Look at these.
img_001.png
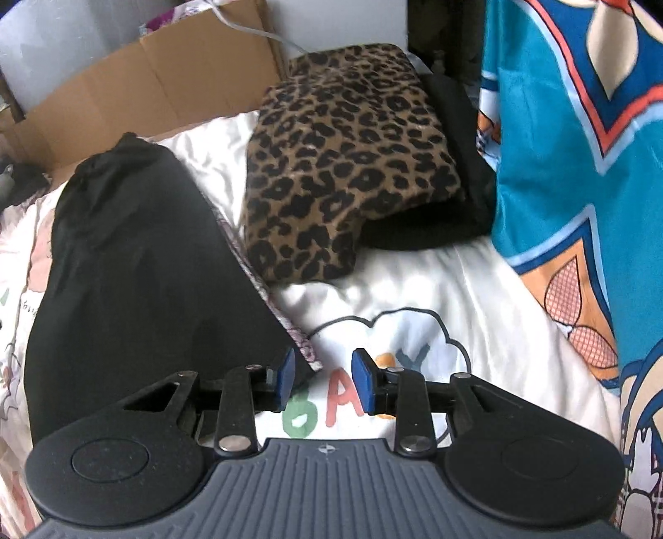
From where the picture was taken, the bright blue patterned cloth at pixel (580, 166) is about 15.3 cm away.
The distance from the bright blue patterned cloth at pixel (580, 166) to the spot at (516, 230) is 9.9 cm.
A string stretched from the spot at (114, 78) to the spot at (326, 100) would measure 51.1 cm.
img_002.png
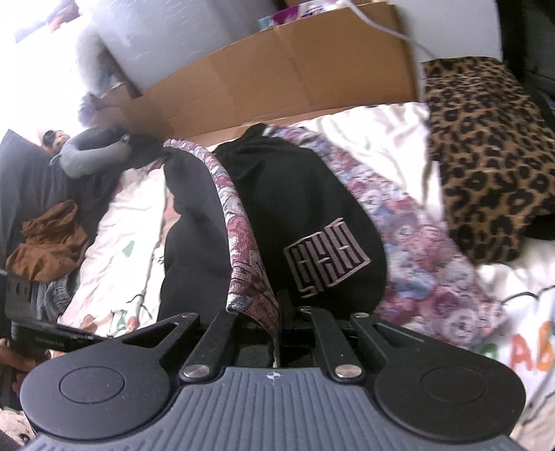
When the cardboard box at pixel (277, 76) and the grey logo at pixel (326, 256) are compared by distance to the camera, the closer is the grey logo.
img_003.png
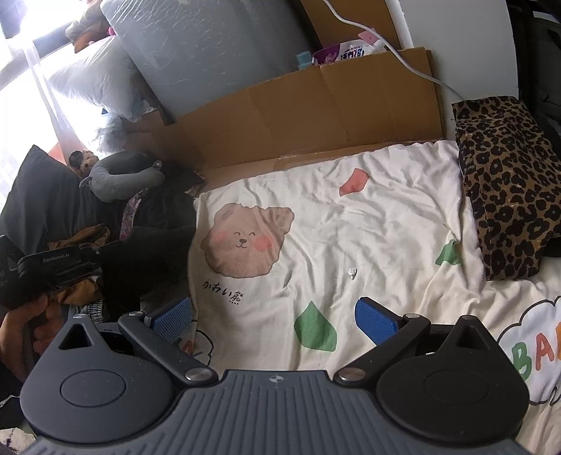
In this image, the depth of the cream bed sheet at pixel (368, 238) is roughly 40.8 cm.
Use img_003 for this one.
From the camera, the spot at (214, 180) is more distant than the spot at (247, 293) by 39.7 cm.
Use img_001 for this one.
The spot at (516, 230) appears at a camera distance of 24.5 cm.
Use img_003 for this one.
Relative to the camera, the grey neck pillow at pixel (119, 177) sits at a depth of 72.2 cm.
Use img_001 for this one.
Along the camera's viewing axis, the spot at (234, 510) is 4.0 cm out.
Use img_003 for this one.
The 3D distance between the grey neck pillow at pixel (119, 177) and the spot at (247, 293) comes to 61.3 cm.
